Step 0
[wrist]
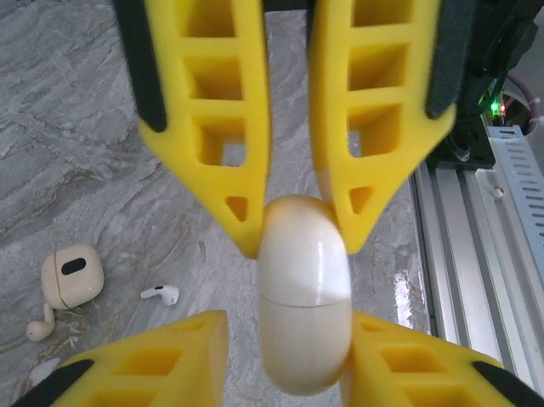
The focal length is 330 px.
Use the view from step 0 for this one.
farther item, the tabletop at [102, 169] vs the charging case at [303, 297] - The tabletop.
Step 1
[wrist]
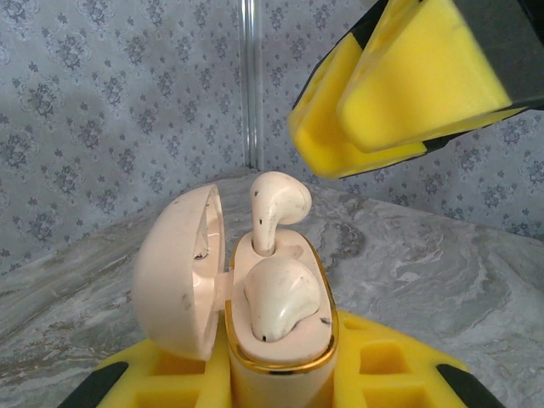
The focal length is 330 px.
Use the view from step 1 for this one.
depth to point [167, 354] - 7.4 centimetres.
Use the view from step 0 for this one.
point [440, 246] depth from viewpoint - 30.4 centimetres.
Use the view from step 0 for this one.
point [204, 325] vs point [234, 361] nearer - Point [204, 325].
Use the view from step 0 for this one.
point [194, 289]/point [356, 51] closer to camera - Point [356, 51].
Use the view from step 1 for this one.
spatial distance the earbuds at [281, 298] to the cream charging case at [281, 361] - 1.2 centimetres.
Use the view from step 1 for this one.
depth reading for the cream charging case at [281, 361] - 6.1 centimetres.
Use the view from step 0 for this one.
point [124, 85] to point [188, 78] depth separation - 39.0 centimetres.
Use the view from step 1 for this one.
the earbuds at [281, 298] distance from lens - 6.8 centimetres.
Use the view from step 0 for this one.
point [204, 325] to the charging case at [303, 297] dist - 2.7 centimetres.
